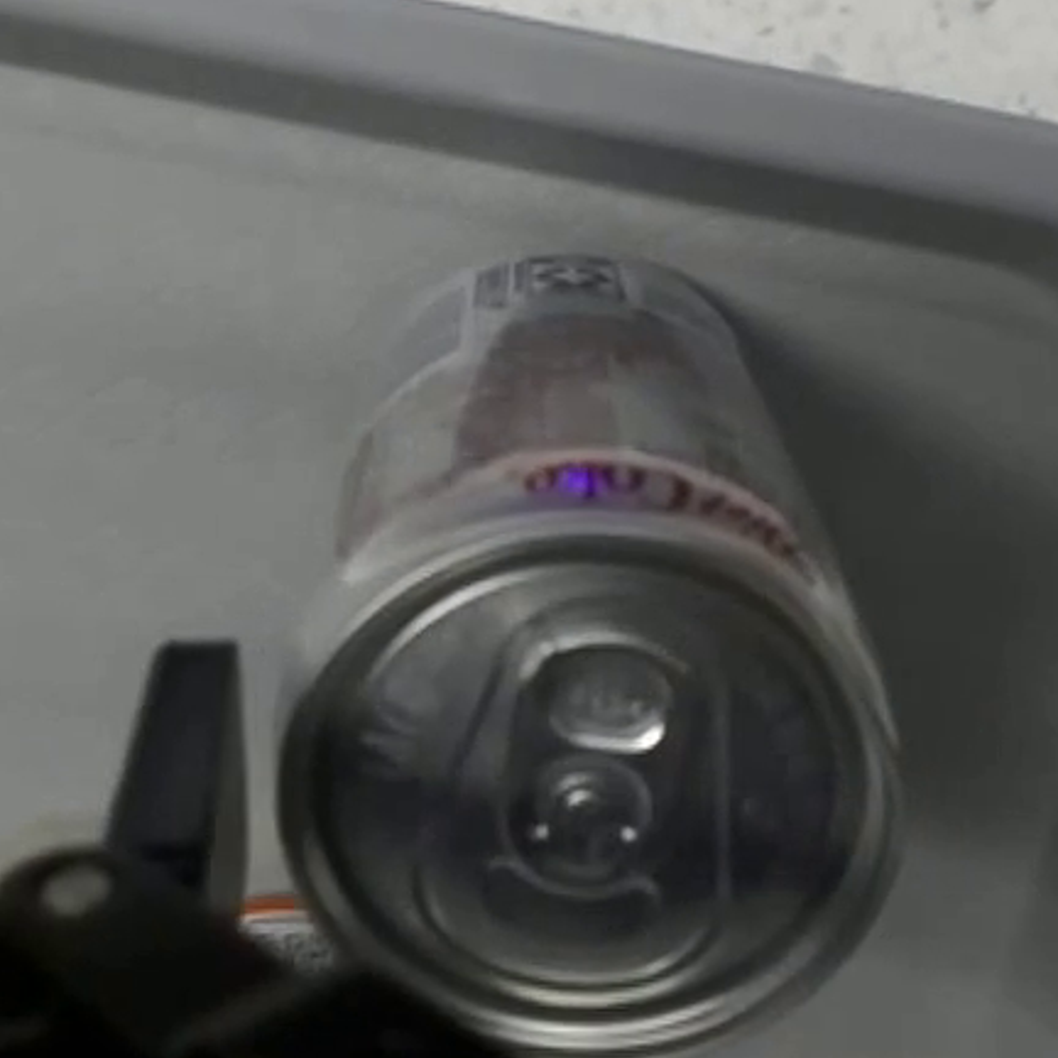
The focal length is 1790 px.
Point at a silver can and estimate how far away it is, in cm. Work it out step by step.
Location: (584, 811)
Edge pixels: (300, 661), (870, 661)
Span in pixels = 870 - 300 = 570 px
Real span ≈ 4.6 cm
Distance = focal length × real span / span in pixels = 1790 × 4.6 / 570 = 14.4 cm
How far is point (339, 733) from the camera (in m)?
0.15
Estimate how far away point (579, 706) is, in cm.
14.7
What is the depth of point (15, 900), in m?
0.11
